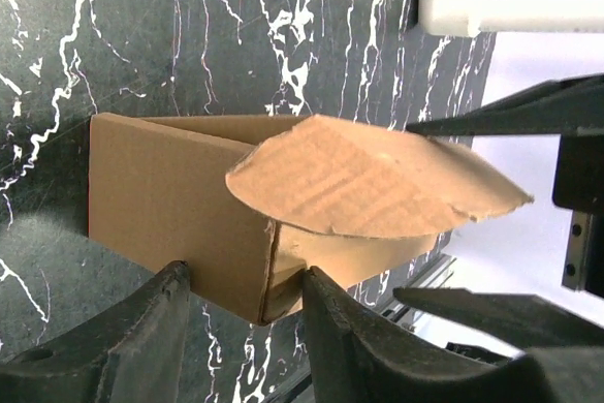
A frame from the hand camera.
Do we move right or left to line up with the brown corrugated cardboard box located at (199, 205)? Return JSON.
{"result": "left"}
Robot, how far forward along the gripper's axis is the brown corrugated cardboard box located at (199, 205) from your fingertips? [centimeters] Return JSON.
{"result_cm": 1.0}
